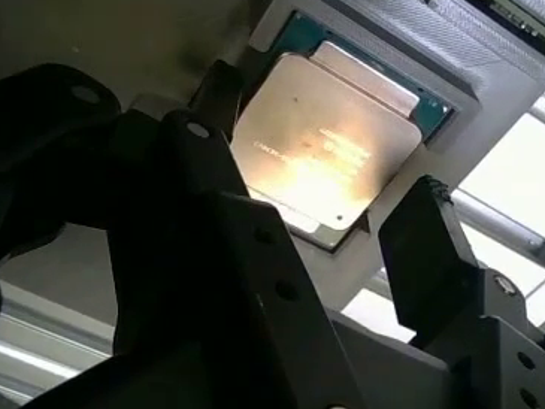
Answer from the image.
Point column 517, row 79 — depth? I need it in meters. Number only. 0.149
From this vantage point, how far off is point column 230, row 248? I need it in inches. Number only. 3.2
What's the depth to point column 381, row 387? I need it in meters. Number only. 0.082
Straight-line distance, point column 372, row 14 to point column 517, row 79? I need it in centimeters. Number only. 4.2
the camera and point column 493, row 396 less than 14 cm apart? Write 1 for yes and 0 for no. 1
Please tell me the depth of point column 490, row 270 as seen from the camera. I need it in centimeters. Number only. 12.3
